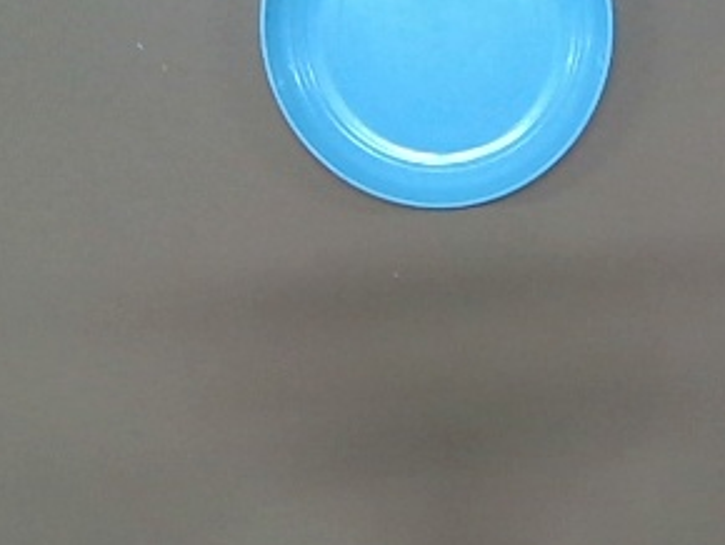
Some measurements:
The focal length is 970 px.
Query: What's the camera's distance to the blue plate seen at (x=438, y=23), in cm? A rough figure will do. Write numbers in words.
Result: Fifty-six centimetres.
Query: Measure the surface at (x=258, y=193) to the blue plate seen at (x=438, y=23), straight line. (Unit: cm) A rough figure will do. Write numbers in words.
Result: Fifteen centimetres.
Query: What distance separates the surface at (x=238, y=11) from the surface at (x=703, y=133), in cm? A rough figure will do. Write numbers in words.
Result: Twenty-eight centimetres.
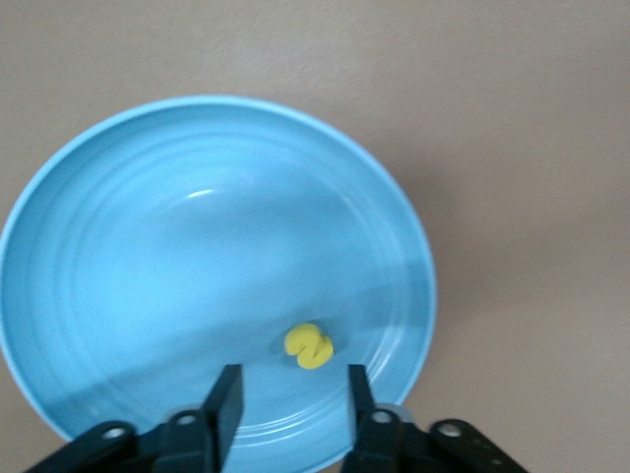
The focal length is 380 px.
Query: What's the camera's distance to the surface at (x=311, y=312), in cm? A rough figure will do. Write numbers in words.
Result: Twenty centimetres.
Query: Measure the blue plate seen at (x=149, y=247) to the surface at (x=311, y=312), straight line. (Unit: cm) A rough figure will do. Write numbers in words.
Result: Nine centimetres.
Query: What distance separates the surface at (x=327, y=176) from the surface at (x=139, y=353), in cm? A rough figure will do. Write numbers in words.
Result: Thirteen centimetres.
